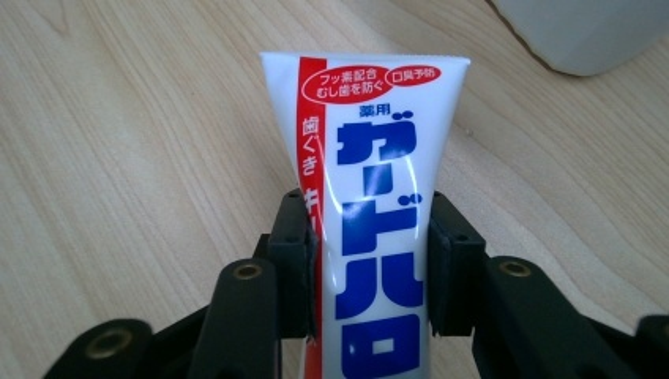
1. What is the depth value of the tube seen at (379,206)? I need it in m.
0.078 m.
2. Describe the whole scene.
A black gripper holds a white tube with a red stripe and large blue Japanese lettering between its two jaws. Behind it is a pale surface with a wood-grain pattern. Part of a smooth, light grey object shows in the top right corner.
3. How far away does the spot at pixel (605,307) sit from the point where this was shot? I need it in m.
0.123 m.
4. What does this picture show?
It shows a white, red and blue tube of Japanese toothpaste held between the black jaws of a gripper, in front of a light wood-grain surface.
